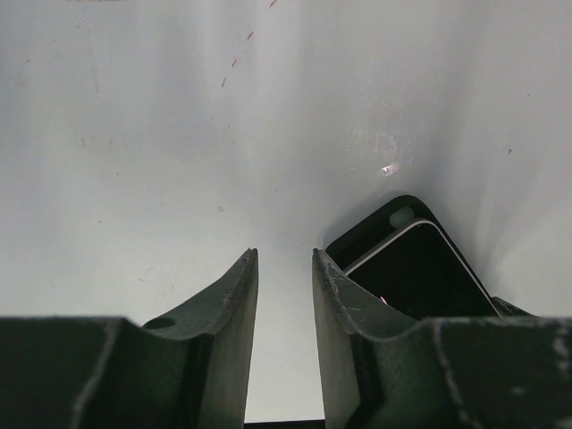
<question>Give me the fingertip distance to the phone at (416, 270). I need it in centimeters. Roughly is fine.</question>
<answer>I estimate 12 cm.</answer>
